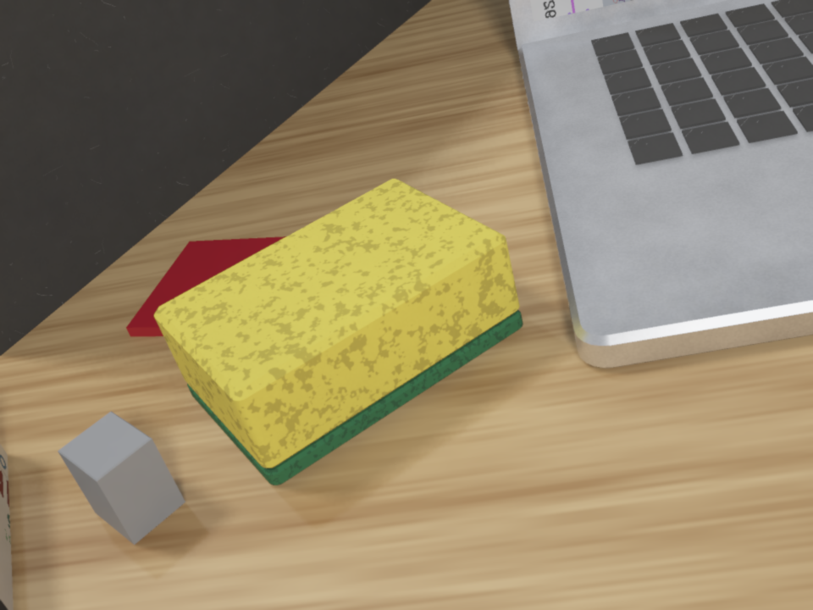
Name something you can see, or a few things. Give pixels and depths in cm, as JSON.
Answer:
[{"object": "block", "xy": [122, 476], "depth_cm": 25.8}]

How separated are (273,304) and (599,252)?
101mm

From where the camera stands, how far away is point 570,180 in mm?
343

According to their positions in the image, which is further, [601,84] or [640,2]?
[640,2]

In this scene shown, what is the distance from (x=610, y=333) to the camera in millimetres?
274

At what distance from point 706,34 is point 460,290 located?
0.657ft

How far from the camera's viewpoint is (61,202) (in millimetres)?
371

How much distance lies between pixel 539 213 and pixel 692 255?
7.2 centimetres

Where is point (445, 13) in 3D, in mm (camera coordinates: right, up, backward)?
(21, 156, -532)

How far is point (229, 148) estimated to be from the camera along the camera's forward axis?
44.0 cm

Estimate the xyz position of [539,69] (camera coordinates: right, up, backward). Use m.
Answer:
(0.057, 0.100, -0.421)

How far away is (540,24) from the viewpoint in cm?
44.2

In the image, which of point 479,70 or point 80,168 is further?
point 479,70

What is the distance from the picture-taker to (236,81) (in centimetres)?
43.7

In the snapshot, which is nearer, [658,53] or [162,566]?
[162,566]

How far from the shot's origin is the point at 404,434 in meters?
0.278

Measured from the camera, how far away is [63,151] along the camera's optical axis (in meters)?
0.368

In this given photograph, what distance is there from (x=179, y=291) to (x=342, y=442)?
11.1 cm
